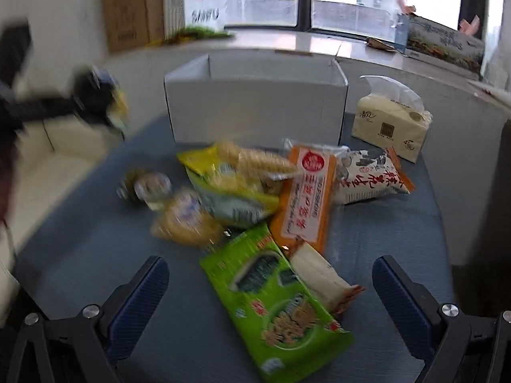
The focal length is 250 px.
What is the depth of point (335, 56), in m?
0.468
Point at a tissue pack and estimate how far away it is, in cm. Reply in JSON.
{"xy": [391, 117], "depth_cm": 36.3}
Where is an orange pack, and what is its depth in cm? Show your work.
Position in the image: (302, 215)
Edge pixels: (280, 195), (330, 202)
Size in pixels = sqrt((330 - 280)**2 + (202 - 195)**2) = 50 px
Actual size ~ 5.4 cm
Distance = focal length * actual size / size in pixels = 250 * 5.4 / 50 = 27.0 cm
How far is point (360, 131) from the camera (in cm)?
41.9
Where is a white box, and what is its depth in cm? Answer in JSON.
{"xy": [253, 97], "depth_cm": 34.6}
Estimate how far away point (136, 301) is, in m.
0.076
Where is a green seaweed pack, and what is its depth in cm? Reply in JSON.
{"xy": [291, 336], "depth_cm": 16.4}
